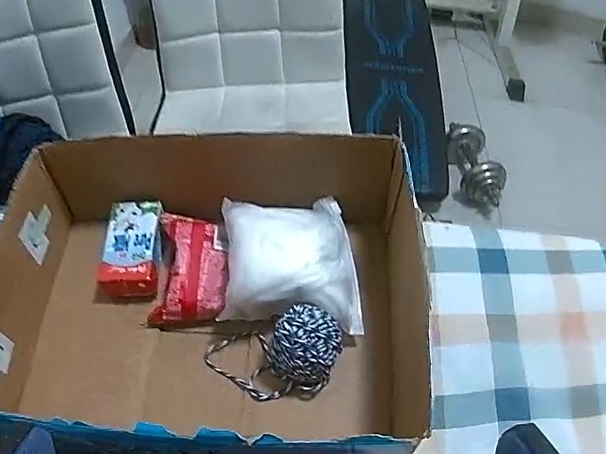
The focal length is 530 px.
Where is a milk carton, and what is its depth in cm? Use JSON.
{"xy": [132, 259], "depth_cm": 44.2}
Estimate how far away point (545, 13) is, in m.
1.832
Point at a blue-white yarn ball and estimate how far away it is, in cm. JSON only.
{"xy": [308, 341], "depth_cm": 37.3}
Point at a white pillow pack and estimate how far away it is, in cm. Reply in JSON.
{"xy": [290, 263], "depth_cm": 39.9}
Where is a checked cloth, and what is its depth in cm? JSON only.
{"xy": [528, 362], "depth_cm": 40.5}
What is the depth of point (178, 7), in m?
0.926
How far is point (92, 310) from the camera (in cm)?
45.4
